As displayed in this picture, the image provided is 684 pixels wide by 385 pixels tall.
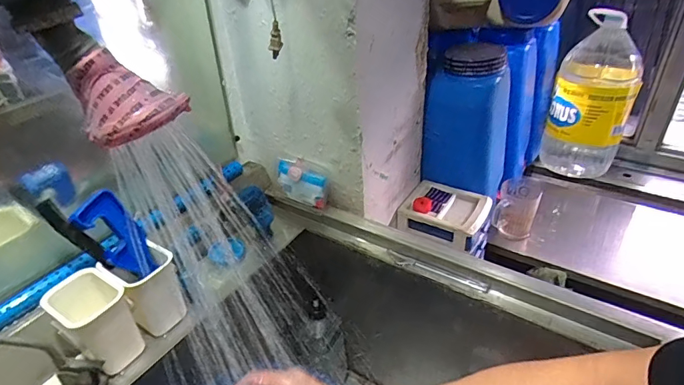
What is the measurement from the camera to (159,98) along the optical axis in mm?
292

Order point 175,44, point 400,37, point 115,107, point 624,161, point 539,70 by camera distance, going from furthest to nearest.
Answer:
1. point 624,161
2. point 539,70
3. point 175,44
4. point 400,37
5. point 115,107

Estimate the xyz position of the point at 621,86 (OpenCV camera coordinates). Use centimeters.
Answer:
(68.3, -26.0, 106.8)

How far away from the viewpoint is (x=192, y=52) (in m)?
0.790

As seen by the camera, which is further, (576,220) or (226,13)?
(576,220)

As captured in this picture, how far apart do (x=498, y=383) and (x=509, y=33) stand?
2.643 feet

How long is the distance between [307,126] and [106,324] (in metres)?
0.418

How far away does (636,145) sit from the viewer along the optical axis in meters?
1.230

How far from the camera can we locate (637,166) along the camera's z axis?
1.238 meters

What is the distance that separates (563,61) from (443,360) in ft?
2.738

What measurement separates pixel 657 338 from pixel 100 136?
0.631 m

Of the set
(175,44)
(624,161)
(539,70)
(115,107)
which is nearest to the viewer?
(115,107)

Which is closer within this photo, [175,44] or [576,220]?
[175,44]

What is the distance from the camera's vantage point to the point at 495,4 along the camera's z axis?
89.5 centimetres

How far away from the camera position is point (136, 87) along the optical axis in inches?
11.20

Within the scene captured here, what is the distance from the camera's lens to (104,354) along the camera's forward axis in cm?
54.3

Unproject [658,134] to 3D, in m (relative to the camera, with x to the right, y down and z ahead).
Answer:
(0.881, -0.161, 1.218)

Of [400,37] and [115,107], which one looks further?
[400,37]

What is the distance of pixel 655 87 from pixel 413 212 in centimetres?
79.0

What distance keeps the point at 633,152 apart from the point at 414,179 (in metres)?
0.720

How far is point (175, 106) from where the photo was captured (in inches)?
11.76

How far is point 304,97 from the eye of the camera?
721 millimetres

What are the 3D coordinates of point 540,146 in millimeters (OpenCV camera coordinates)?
(574, -132, 1266)
